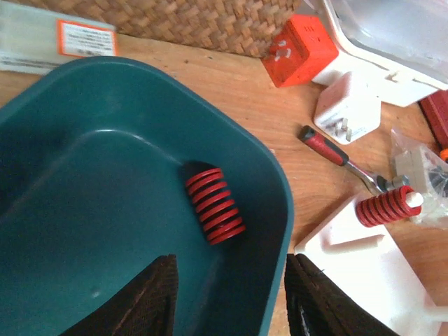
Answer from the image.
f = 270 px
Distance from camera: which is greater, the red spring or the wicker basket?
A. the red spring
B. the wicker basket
B.
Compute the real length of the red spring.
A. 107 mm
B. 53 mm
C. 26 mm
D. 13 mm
B.
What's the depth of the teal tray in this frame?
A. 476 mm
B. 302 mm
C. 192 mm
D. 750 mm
C.
